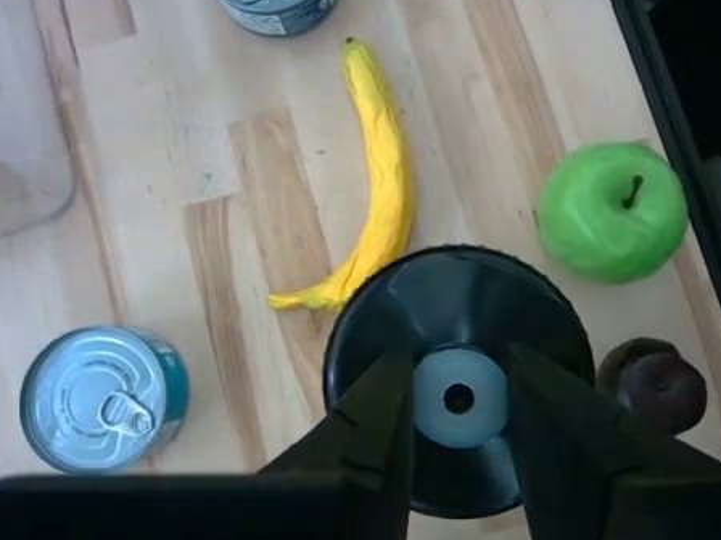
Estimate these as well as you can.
When pixel (139, 5) and the green apple at (615, 208) are compared by camera distance, the farther is pixel (139, 5).
Comparing pixel (193, 132) and the banana at (380, 190), the more distant object is pixel (193, 132).
The straight-line distance between pixel (4, 404) and the banana at (380, 190) is 276 millimeters.
In camera coordinates, pixel (235, 31) has a depth of 365 millimeters.
The distance from the camera to pixel (4, 404) is 353 millimeters.
The direct distance between pixel (258, 336) and the green apple at (615, 208) works out to 225 millimeters.
